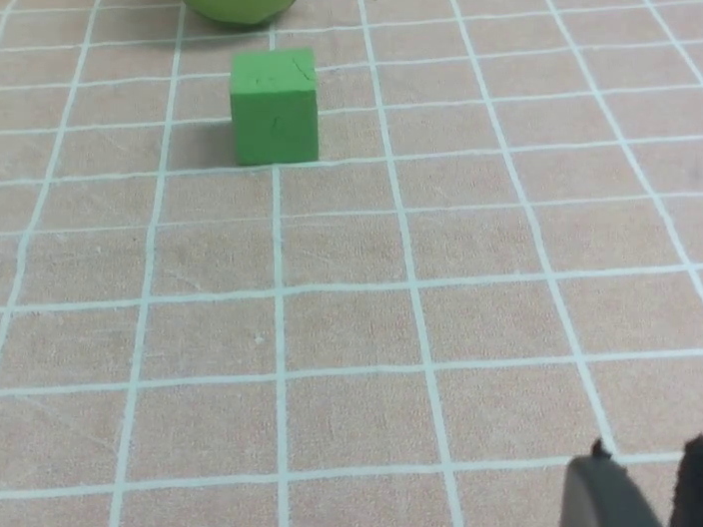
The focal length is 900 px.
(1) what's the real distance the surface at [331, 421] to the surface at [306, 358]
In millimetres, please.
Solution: About 28 millimetres.
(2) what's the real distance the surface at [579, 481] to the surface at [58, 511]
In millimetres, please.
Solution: About 195 millimetres.
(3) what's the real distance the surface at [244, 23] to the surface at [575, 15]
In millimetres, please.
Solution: About 166 millimetres.
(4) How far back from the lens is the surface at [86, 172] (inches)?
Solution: About 15 inches.
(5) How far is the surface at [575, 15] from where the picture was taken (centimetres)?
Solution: About 47 centimetres.
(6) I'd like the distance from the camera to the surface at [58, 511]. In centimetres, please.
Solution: About 26 centimetres.
